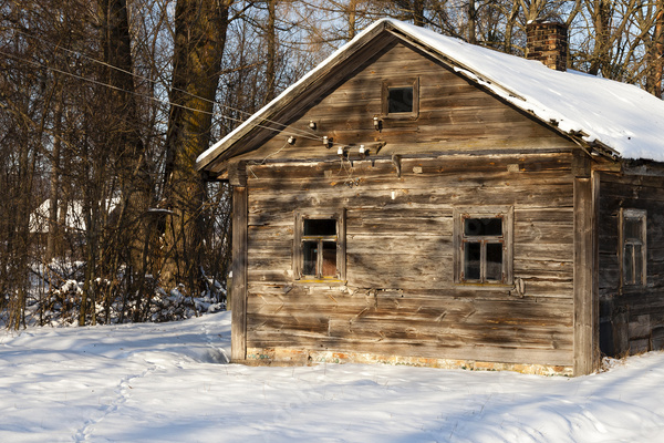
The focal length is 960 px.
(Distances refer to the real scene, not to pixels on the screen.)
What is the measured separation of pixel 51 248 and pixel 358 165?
9.00m

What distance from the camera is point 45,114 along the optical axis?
20823mm

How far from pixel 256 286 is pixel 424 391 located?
201 inches

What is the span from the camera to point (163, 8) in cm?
2473

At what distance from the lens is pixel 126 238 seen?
70.6ft

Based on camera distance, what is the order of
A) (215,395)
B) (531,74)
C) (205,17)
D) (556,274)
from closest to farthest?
(215,395)
(556,274)
(531,74)
(205,17)

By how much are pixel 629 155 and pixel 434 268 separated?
3.44 meters

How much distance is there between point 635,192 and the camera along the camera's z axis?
1512 centimetres

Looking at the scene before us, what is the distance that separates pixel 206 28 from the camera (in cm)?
2337

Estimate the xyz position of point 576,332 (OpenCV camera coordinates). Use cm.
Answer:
(351, 160, 1364)

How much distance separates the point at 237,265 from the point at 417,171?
362 cm

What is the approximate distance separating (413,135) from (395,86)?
0.87 m

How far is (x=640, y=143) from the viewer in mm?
14110

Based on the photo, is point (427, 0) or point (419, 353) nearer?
point (419, 353)

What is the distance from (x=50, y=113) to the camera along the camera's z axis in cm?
2361

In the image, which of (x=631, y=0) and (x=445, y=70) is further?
(x=631, y=0)

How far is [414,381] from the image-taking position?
12.9 m

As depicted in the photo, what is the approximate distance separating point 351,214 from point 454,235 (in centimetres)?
181

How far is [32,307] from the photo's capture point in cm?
2073

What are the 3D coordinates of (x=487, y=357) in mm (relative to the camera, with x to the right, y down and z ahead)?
(2338, 2038, 14325)

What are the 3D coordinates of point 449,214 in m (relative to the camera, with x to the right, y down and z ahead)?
(1.82, -0.11, 14.72)

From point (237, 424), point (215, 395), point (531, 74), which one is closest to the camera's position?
point (237, 424)

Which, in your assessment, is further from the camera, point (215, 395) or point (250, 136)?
point (250, 136)
